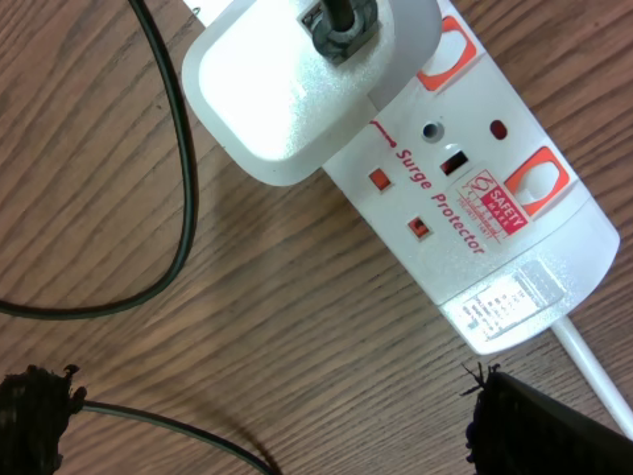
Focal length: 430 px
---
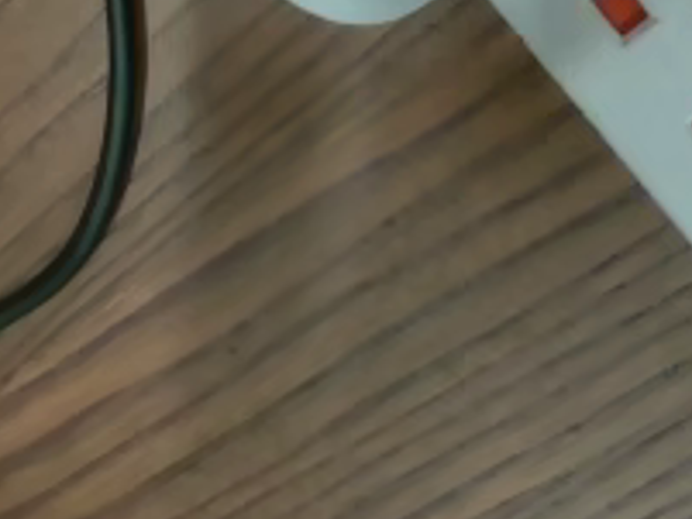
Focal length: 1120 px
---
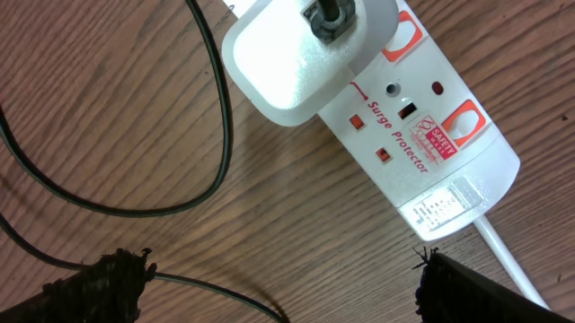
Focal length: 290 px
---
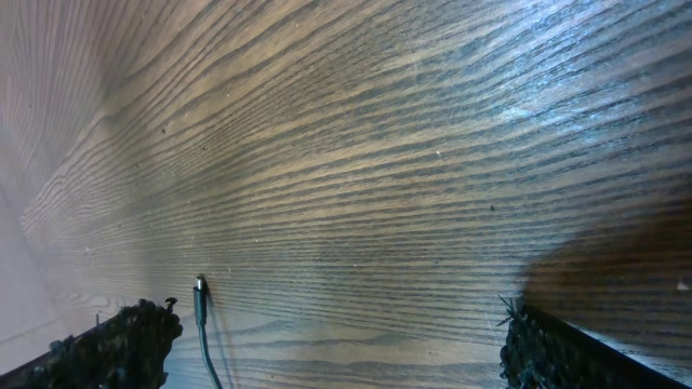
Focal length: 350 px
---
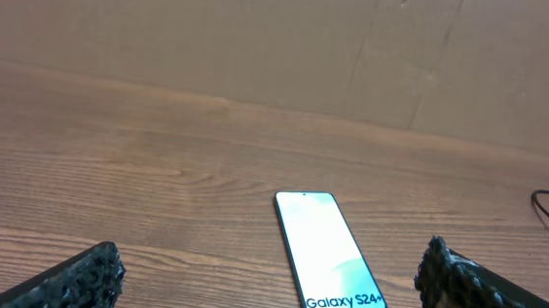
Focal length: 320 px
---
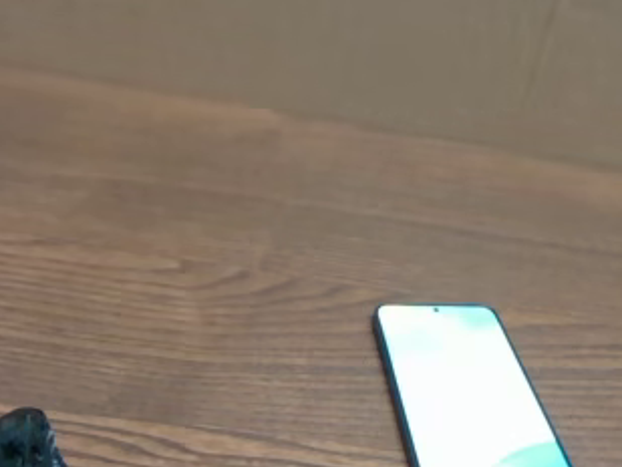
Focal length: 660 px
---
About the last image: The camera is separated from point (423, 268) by 0.42 m.
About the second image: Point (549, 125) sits 0.18 m from the camera.
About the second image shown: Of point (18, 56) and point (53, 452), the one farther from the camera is point (53, 452).
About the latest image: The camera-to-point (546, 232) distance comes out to 0.48 m.
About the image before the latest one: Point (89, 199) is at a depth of 0.33 m.
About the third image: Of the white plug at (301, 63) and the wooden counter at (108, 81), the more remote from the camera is the wooden counter.
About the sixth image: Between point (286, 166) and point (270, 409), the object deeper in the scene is point (286, 166).
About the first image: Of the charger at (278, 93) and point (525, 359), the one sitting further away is point (525, 359).
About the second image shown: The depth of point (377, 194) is 0.19 m.
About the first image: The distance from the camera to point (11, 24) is 0.16 m.
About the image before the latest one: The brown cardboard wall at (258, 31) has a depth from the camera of 0.54 m.
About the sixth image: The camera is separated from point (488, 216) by 0.49 m.
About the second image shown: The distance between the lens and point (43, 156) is 0.19 m.
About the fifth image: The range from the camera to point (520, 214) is 0.44 m.
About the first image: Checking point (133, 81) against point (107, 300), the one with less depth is point (133, 81).
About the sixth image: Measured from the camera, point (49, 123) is 0.52 m away.
